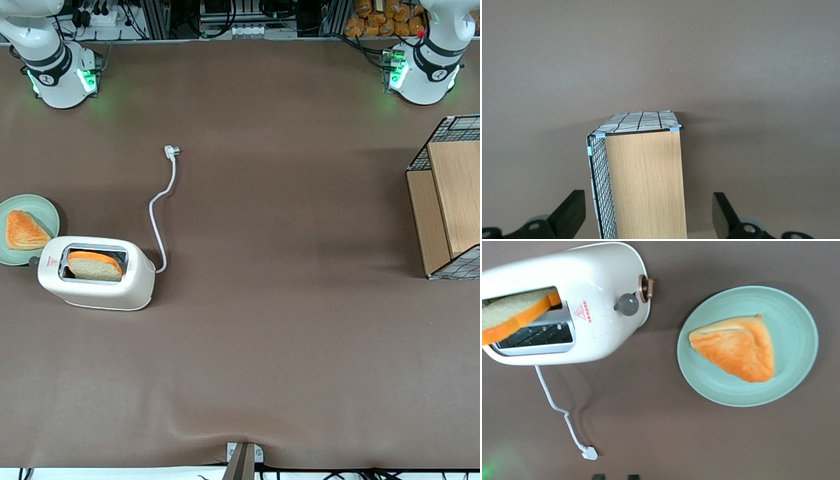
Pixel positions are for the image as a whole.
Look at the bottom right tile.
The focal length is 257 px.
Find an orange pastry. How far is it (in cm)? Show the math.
Pixel: (737, 347)
Endpoints: (702, 356), (773, 346)
Size in the image = √((773 − 702)² + (356 − 346)²) = 72 px
Physical size ≈ 10.3 cm
Depth = focal length × physical size / size in the image = 257 × 10.3 / 72 = 36.8 cm
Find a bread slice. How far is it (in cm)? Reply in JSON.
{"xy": [498, 317], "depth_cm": 28.1}
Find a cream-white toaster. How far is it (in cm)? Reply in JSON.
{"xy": [561, 301], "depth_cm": 29.5}
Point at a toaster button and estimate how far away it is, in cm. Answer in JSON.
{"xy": [626, 304], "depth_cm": 28.1}
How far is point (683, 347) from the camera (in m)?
0.430
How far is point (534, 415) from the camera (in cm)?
66.3
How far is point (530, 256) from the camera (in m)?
0.442
